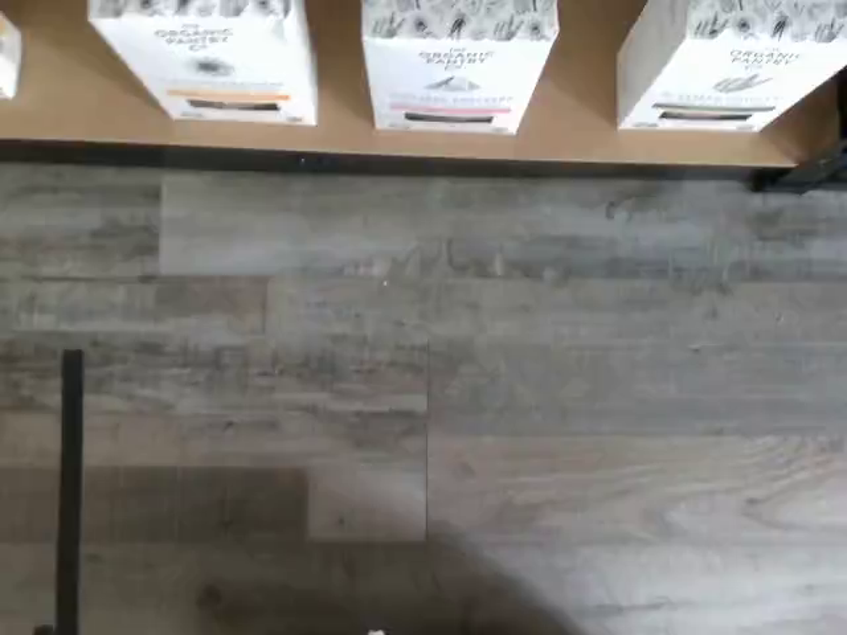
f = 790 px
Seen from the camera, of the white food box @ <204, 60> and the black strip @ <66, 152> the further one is the black strip.
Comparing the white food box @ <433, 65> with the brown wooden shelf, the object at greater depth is the brown wooden shelf.
